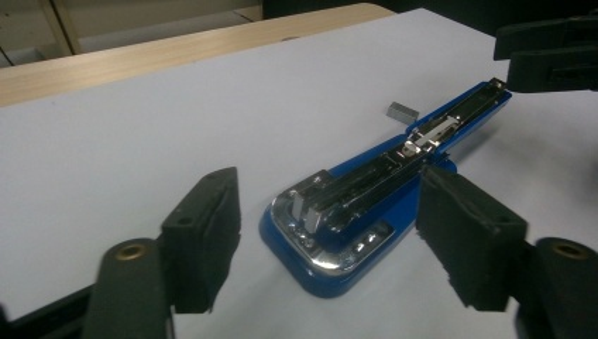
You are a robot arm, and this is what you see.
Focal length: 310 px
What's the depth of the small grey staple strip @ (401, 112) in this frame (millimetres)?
About 249 millimeters.
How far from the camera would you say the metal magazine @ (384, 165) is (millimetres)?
About 164 millimeters.
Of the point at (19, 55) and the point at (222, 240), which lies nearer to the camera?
The point at (222, 240).
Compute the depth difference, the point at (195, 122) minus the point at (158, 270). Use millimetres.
About 156 millimeters.
